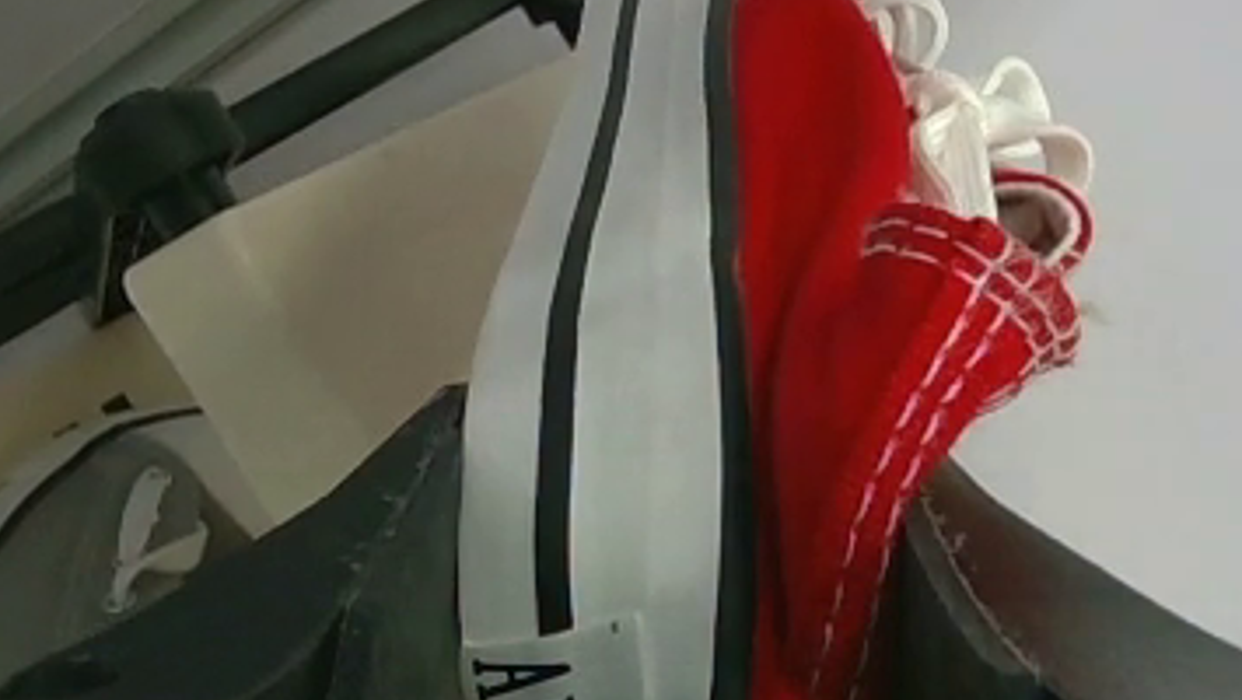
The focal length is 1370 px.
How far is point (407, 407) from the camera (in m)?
0.226
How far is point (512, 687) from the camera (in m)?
0.107
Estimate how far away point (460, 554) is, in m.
0.110
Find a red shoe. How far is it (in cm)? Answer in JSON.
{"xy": [792, 260], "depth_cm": 12.7}
